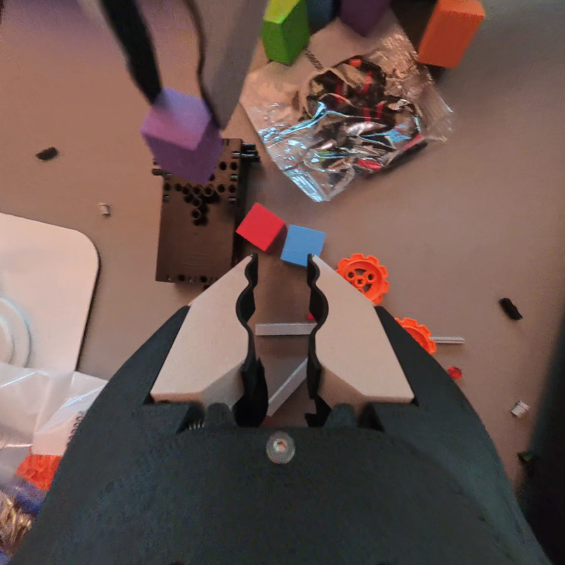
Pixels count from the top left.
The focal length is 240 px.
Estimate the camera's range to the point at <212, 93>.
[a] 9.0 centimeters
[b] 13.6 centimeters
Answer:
[a]
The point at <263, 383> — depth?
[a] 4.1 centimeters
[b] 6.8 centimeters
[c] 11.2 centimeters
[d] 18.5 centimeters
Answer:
[d]
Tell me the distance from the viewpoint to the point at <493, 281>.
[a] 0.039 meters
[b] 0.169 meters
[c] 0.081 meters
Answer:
[b]
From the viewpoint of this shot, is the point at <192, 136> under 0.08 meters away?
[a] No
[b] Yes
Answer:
[a]
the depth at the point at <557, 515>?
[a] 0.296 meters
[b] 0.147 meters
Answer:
[b]
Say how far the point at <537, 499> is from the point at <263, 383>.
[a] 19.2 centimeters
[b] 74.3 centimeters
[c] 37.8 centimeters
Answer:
[a]
